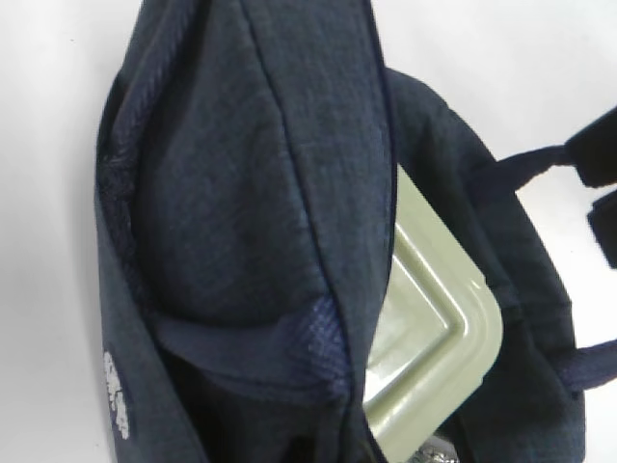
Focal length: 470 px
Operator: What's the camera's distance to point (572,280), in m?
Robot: 0.406
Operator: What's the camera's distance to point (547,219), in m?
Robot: 0.416
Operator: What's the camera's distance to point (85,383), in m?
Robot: 0.282
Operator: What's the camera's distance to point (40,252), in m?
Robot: 0.296
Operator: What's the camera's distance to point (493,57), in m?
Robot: 0.456
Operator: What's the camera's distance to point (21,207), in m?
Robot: 0.300
